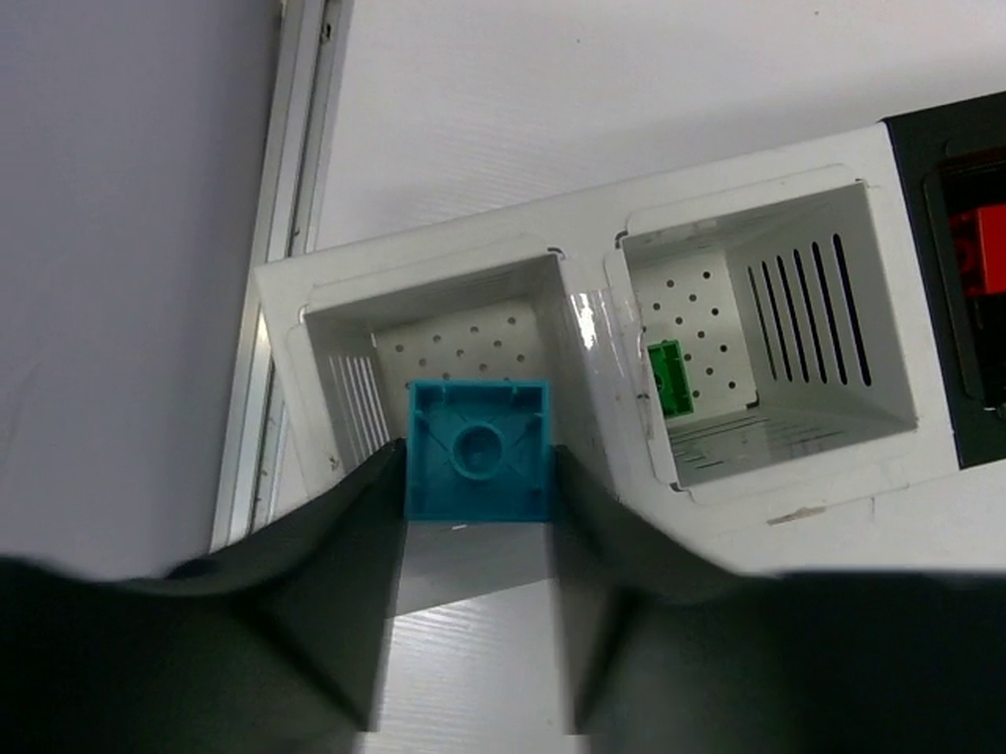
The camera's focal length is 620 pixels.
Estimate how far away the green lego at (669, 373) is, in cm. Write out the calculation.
Real size ~ 3.4 cm
Edges: (662, 341), (679, 415)
Size in the image = sqrt((679 - 662)**2 + (415 - 341)**2) = 76 px
Distance = focal length * real size / size in the image = 620 * 3.4 / 76 = 27.7 cm
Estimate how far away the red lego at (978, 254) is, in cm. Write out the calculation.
Real size ~ 3.2 cm
Edges: (978, 209), (978, 296)
Size in the image = 296 - 209 = 87 px
Distance = focal length * real size / size in the image = 620 * 3.2 / 87 = 22.8 cm
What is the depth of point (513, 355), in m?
0.281
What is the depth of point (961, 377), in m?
0.180
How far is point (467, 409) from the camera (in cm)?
13.8
